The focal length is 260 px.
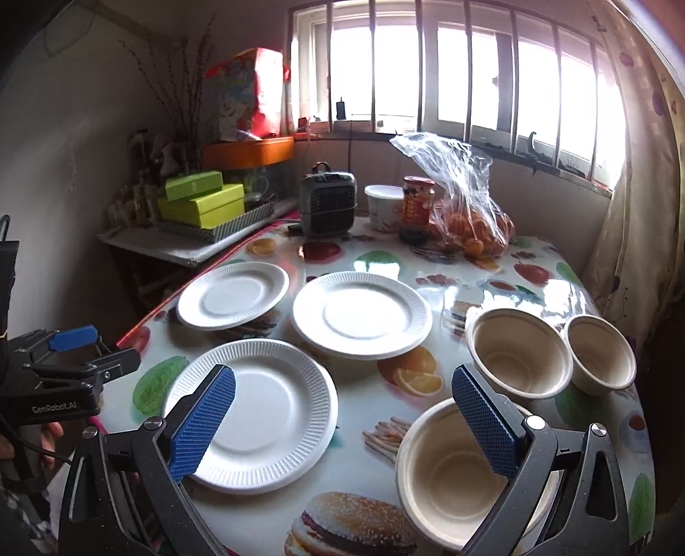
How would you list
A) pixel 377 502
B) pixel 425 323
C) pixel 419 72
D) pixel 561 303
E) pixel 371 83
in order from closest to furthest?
pixel 377 502 < pixel 425 323 < pixel 561 303 < pixel 419 72 < pixel 371 83

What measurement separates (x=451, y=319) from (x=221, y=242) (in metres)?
0.514

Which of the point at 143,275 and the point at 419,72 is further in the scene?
the point at 143,275

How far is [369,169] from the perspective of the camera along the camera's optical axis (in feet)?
2.440

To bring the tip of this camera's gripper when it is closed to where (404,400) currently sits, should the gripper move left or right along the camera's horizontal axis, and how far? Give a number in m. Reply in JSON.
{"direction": "right", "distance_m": 0.060}

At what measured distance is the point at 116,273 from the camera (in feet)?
2.716

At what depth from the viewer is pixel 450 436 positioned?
7.07 inches

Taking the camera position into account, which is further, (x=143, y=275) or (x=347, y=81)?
(x=143, y=275)

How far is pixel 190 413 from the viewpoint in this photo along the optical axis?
70 millimetres

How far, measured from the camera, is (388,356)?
0.853ft

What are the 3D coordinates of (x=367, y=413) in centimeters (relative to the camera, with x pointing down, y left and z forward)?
(11.4, -2.4, 22.5)

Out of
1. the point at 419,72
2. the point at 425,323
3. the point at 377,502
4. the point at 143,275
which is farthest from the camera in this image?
the point at 143,275

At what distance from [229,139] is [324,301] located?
628 mm

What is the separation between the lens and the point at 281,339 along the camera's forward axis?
30.8 centimetres

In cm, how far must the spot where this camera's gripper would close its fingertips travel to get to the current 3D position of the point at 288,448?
12.2

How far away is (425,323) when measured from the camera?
1.001 feet

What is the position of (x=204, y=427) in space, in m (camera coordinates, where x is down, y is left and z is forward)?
(0.049, 0.049, 0.076)

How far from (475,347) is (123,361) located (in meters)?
0.319

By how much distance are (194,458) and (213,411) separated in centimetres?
2.2

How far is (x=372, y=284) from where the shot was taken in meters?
0.388

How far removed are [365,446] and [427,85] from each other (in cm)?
89.0

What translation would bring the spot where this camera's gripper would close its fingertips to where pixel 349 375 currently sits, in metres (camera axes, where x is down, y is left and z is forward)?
(0.051, -0.007, 0.133)

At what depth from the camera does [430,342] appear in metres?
0.299

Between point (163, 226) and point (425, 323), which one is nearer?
point (425, 323)

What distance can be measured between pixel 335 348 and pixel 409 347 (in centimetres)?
7.7

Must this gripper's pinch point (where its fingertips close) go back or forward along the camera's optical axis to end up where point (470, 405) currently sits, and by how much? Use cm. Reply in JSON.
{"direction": "back", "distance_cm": 4.2}

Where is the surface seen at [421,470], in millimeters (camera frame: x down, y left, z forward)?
(141, -63, 165)
